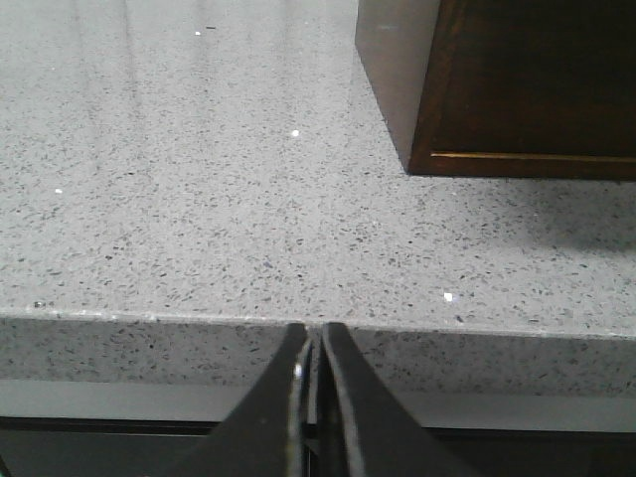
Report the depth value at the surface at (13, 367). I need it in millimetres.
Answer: It's 197 millimetres away.
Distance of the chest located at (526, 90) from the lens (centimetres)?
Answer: 25.2 centimetres, roughly.
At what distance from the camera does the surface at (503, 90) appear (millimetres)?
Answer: 252 millimetres, roughly.
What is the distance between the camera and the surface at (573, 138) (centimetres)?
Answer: Estimated at 26.9 centimetres.
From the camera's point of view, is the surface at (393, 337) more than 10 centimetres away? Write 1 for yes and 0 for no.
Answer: 1
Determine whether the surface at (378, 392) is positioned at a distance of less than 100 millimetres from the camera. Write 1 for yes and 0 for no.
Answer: 1
